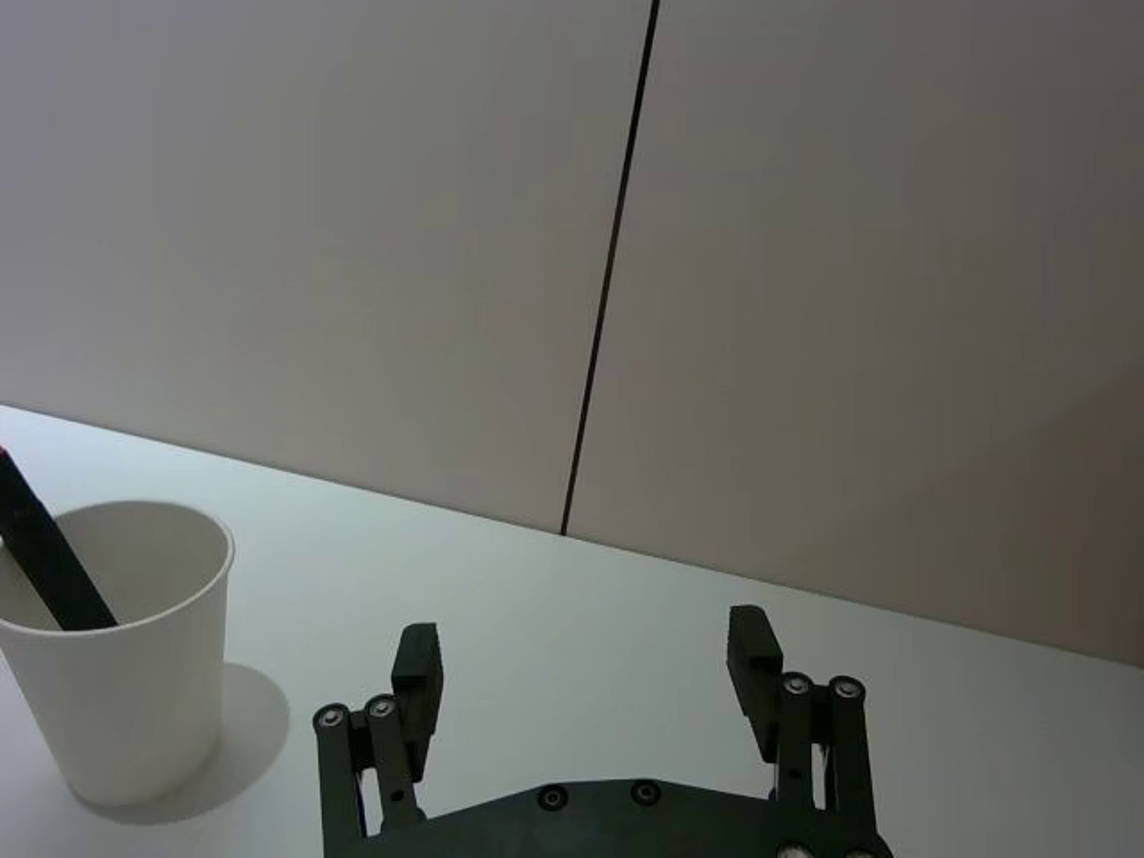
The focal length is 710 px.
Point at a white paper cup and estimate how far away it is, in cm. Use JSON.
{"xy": [126, 698], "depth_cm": 26.7}
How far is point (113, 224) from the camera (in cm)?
49.2
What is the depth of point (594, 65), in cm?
39.1
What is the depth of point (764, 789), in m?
0.364
